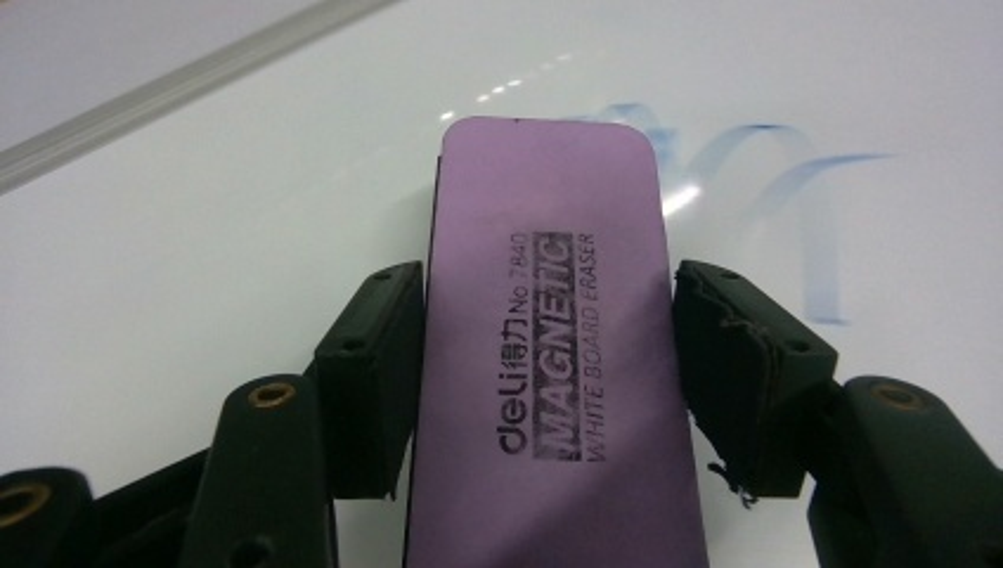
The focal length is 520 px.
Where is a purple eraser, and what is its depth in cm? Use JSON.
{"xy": [554, 476], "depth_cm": 7.9}
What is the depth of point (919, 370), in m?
0.123
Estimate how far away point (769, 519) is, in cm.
11.2
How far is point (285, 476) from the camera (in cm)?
5.4
